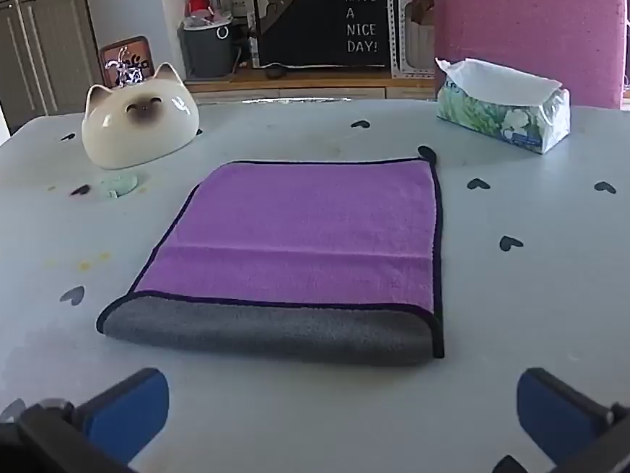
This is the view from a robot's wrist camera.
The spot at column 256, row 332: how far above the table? 15 millimeters
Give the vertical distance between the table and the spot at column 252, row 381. 0 millimeters
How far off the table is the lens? 322 millimeters
